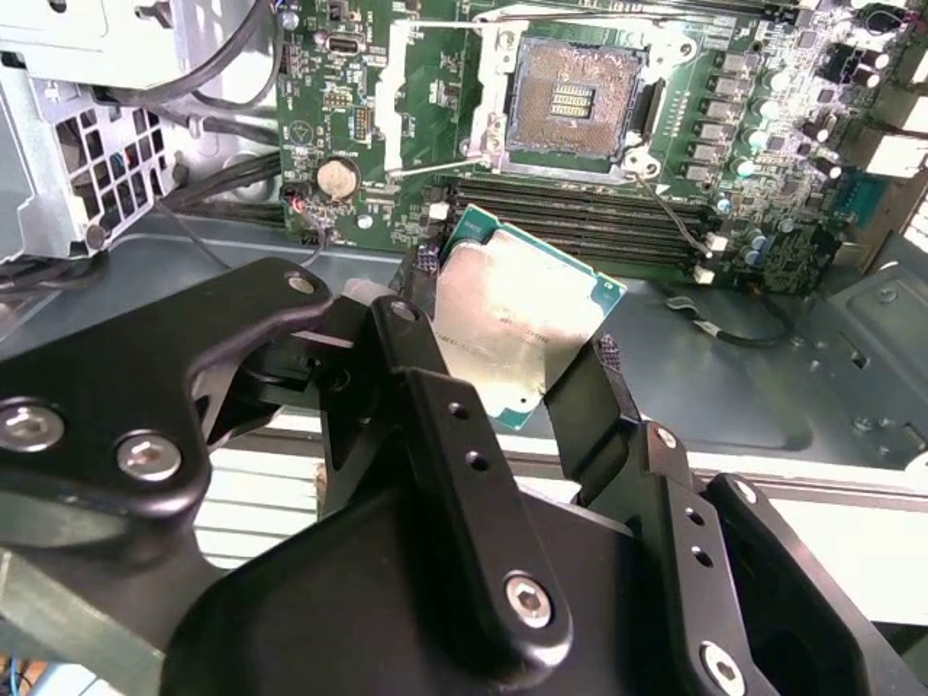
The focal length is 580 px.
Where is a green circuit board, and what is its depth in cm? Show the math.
Location: (759, 181)
Edges: (281, 134), (837, 150)
Size in the image = sqrt((837 - 281)^2 + (150 - 134)^2) = 556 px
Actual size ≈ 27.9 cm
Distance = focal length * actual size / size in the image = 580 * 27.9 / 556 = 29.1 cm
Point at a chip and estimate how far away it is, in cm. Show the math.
Location: (574, 90)
Edges: (515, 92), (631, 107)
Size in the image = sqrt((631 - 515)^2 + (107 - 92)^2) = 117 px
Actual size ≈ 5.7 cm
Distance = focal length * actual size / size in the image = 580 * 5.7 / 117 = 28.3 cm
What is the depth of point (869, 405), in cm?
24.3
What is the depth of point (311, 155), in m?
0.295
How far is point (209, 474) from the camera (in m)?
0.068
